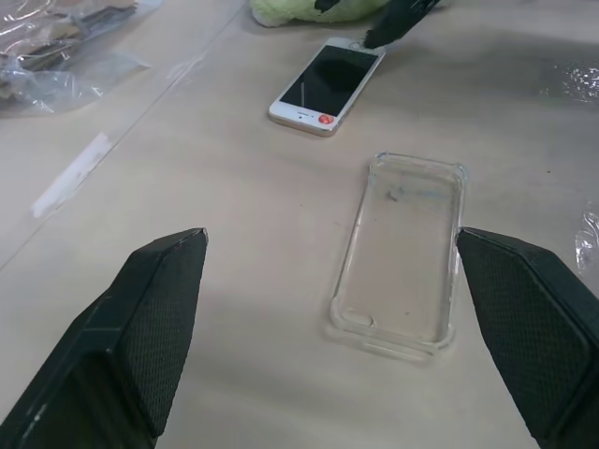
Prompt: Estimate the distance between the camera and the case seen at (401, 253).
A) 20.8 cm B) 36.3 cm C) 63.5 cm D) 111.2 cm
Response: A

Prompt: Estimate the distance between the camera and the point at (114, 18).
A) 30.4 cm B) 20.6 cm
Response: A

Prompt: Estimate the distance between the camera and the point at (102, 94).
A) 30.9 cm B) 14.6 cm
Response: A

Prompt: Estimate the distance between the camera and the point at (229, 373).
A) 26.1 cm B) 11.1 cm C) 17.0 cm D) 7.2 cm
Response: C

